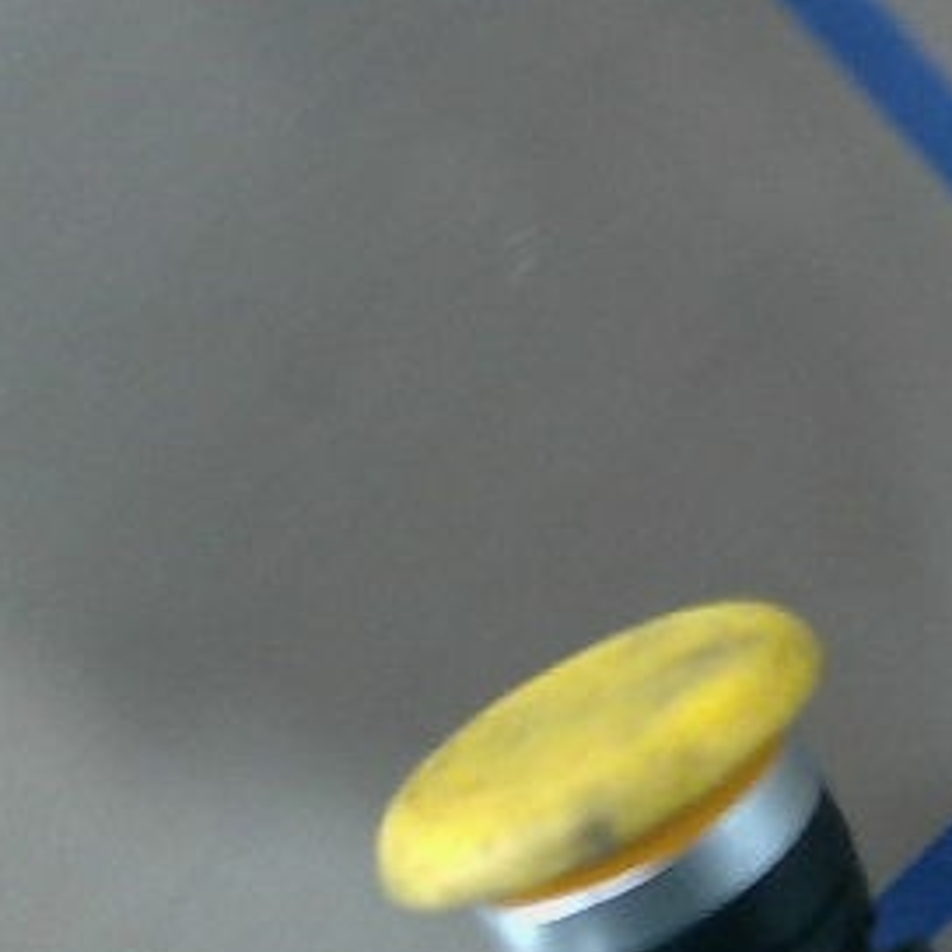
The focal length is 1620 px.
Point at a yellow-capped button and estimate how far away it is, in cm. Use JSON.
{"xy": [586, 775], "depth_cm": 13.1}
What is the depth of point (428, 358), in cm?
21.4
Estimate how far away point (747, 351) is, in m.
0.218
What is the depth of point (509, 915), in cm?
13.4
